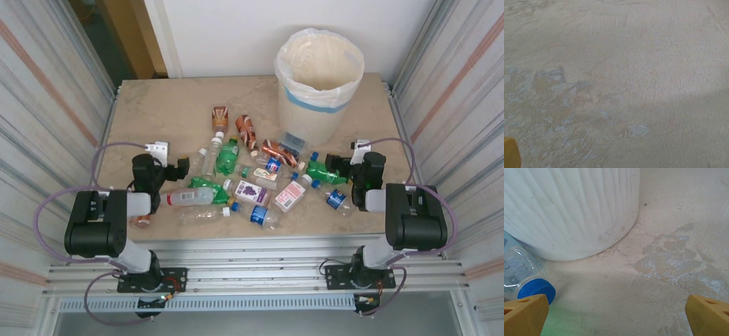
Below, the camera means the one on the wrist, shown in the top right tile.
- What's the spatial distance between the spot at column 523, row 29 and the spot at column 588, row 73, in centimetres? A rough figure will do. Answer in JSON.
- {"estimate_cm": 8}
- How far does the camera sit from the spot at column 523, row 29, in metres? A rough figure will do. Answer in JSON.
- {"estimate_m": 0.23}
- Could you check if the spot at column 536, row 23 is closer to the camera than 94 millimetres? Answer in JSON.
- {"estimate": false}
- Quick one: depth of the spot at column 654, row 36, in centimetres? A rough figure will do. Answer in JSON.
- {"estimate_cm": 21}
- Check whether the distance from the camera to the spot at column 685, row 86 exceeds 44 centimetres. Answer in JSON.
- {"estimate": false}
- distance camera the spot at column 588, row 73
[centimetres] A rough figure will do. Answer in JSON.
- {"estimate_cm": 20}
